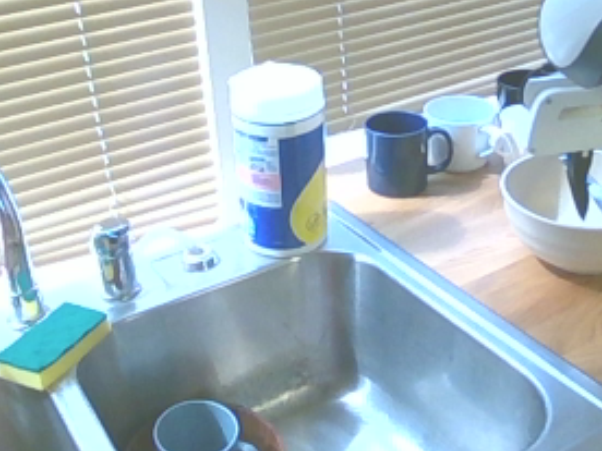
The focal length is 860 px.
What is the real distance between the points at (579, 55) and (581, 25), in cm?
2.5
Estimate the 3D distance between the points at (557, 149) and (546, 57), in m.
0.18
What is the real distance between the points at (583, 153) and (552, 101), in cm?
8.2
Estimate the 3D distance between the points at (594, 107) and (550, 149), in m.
0.06
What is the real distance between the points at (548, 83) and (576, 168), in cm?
10.7
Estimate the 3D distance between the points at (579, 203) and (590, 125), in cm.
10.2
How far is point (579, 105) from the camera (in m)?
0.84
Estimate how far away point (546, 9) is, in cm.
70.3
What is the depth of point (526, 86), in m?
0.84
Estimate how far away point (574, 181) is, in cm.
90.2
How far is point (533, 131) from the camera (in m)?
0.85
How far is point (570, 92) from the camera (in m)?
0.83
